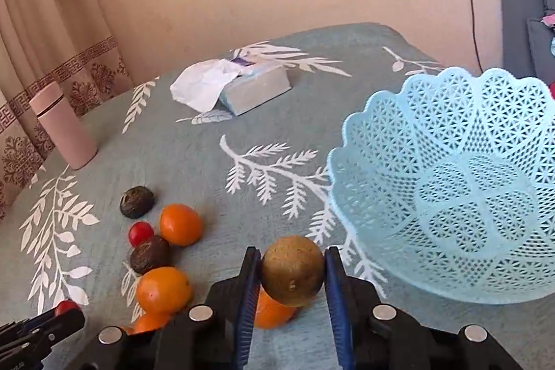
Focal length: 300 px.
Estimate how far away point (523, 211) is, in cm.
17.5
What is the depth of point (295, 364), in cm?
16.0
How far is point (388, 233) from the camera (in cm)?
19.6
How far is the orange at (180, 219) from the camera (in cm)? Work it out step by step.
Physical span ≈ 3.8 cm
Edges: (180, 203), (180, 246)
Span in the image = 246 − 203 = 43 px
Depth = focal length × physical span / span in the image = 300 × 3.8 / 43 = 26.5 cm
